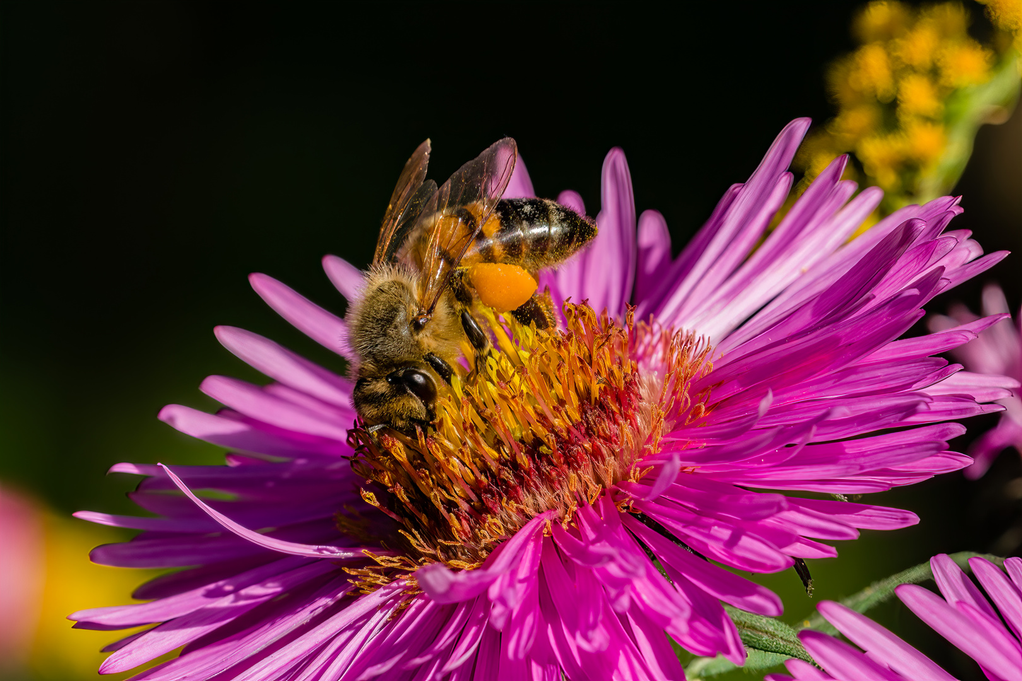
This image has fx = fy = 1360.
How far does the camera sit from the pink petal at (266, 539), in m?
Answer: 0.048 m
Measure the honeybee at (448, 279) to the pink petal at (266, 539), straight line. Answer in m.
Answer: 0.013 m
